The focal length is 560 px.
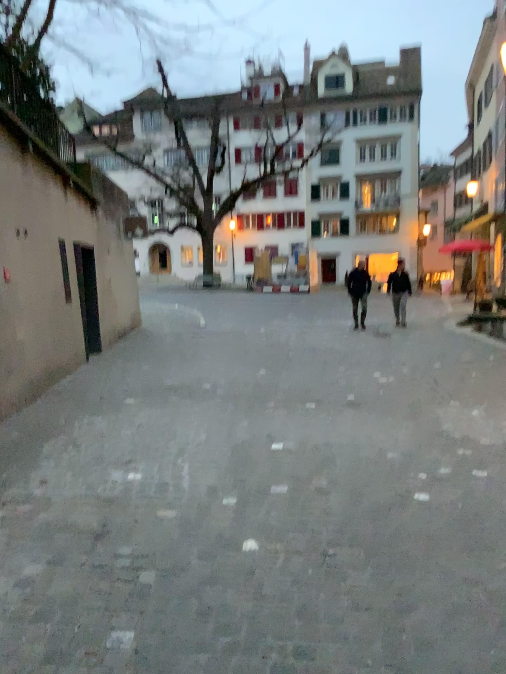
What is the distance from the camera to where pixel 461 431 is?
4.54 m

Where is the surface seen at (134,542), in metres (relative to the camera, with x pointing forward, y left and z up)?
(2.78, 0.58, -1.06)

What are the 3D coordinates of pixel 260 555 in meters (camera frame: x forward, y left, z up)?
(2.67, -0.04, -1.08)

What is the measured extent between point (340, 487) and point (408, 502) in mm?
438

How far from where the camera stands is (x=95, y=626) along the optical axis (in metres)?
2.14

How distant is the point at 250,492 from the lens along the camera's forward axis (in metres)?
3.42

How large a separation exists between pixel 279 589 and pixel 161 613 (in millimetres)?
508

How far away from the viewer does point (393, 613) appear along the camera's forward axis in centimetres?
222

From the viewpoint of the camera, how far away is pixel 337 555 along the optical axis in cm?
266

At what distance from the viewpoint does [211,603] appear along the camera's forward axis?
7.54 feet

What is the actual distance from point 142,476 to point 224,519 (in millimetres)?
834

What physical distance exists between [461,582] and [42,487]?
2.47m

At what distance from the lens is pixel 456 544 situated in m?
2.75

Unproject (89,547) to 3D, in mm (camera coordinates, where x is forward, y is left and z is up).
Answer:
(2732, 792, -1065)

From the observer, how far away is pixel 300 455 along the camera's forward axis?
4.09 m

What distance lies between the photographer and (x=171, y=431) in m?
4.66
